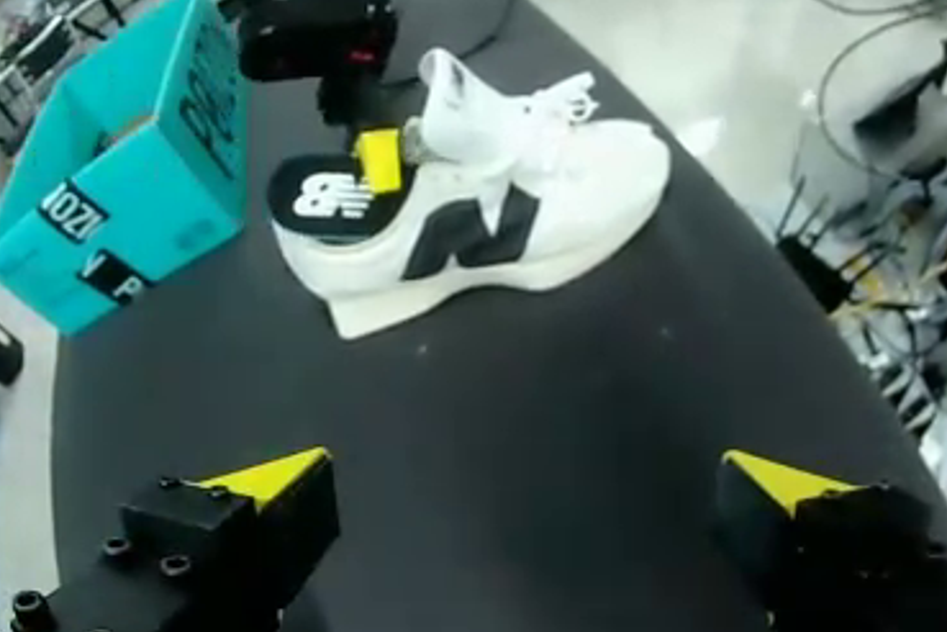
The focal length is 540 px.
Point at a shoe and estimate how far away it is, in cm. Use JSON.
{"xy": [532, 193], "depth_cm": 36.3}
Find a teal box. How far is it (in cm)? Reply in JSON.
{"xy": [127, 186], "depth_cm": 38.5}
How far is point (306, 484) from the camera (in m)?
0.089
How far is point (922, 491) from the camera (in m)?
0.256
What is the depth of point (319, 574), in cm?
29.4
